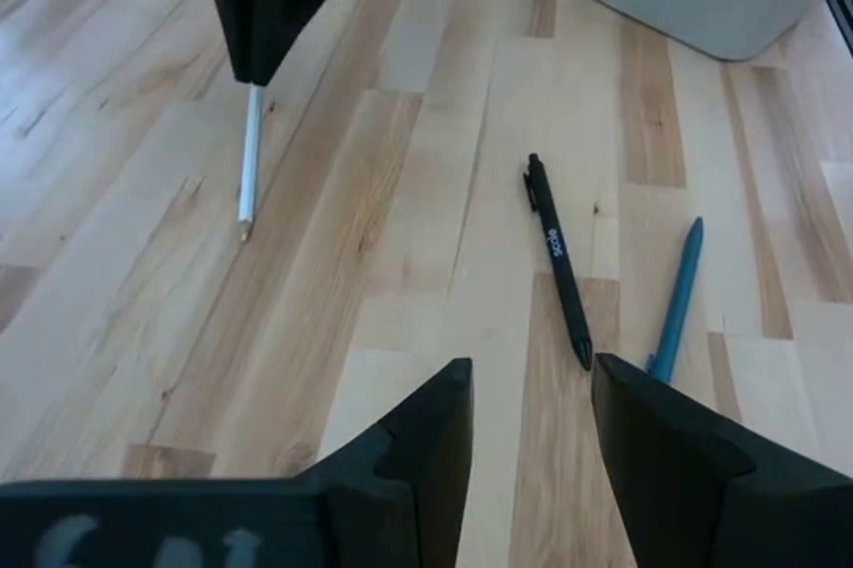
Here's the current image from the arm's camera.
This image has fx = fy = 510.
Sideways move to line up with the black pen near column 556, row 262, please. (Unit: inches) Leave out the unit. Use signs: + is right.
1.1
What's the distance between the gripper's fingertips and the blue pen near column 676, row 294, in inches? Leave out the unit.
7.3
Estimate how much forward motion is left before the fingertips draw even with the black pen near column 556, row 262. (Unit: inches) Leave out the unit.
6.7
